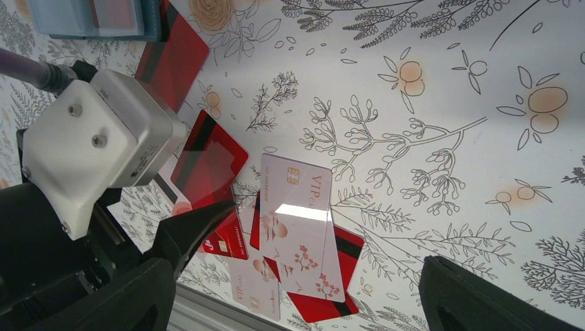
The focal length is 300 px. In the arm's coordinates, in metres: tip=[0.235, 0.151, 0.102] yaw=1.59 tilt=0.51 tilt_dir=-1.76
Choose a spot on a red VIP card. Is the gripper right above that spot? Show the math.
Red VIP card: at (214, 156)
Where the gripper would land: (380, 176)
Offset right in the image: about -0.132 m
Offset up in the image: about -0.005 m, ignoring height (the point only appears above the landing spot because of the viewpoint)
Image right, in the arm's axes = (cos(yaw), sin(yaw)) = (cos(1.59), sin(1.59)) = (-0.019, 1.000)
Image up, in the arm's axes = (-sin(yaw), cos(yaw)) = (-1.000, -0.019)
Move = offset right * image right + offset up * image up = -0.132 * (-0.019, 1.000) + (-0.005) * (-1.000, -0.019) = (0.008, -0.132) m
Goal = tip + move = (0.235, 0.151) + (0.008, -0.132) = (0.243, 0.019) m
Distance to move = sqrt(0.008^2 + (-0.132)^2) = 0.132 m
Lined up (within 0.02 m)? 0.132 >= 0.02, so no
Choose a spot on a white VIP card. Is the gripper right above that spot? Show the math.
White VIP card: at (254, 281)
Where the gripper would land: (380, 176)
Offset right in the image: about -0.102 m
Offset up in the image: about -0.117 m
Image right, in the arm's axes = (cos(yaw), sin(yaw)) = (cos(1.59), sin(1.59)) = (-0.019, 1.000)
Image up, in the arm's axes = (-sin(yaw), cos(yaw)) = (-1.000, -0.019)
Move = offset right * image right + offset up * image up = -0.102 * (-0.019, 1.000) + (-0.117) * (-1.000, -0.019) = (0.119, -0.100) m
Goal = tip + move = (0.235, 0.151) + (0.119, -0.100) = (0.354, 0.051) m
Distance to move = sqrt(0.119^2 + (-0.100)^2) = 0.155 m
Lined up (within 0.02 m)? 0.155 >= 0.02, so no
